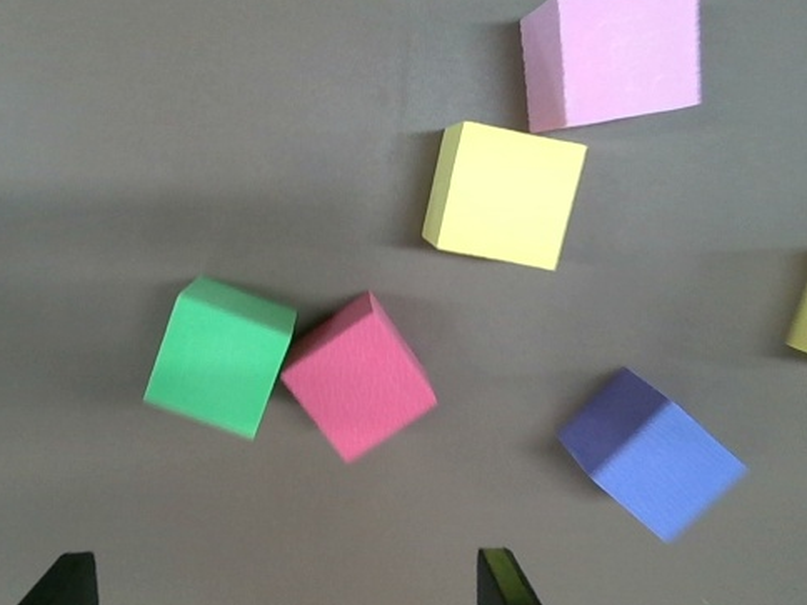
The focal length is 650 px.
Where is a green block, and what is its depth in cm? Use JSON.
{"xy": [229, 335], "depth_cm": 32.5}
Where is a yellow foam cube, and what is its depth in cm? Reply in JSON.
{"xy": [502, 194], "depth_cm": 31.3}
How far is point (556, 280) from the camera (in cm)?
38.0
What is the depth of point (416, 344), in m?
0.39
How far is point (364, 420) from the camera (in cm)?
34.0
